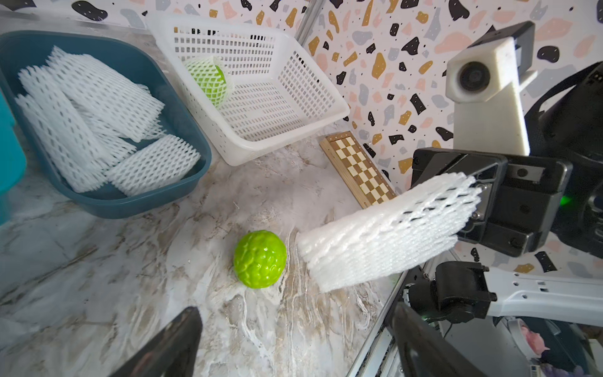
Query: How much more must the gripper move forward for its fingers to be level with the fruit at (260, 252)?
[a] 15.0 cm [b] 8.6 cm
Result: a
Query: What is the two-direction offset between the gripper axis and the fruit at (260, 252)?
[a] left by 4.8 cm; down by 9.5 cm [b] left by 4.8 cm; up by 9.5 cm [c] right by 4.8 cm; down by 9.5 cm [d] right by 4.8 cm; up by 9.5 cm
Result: a
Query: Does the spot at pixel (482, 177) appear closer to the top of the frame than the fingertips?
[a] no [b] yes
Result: b
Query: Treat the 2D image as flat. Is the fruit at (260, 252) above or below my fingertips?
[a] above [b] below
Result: a
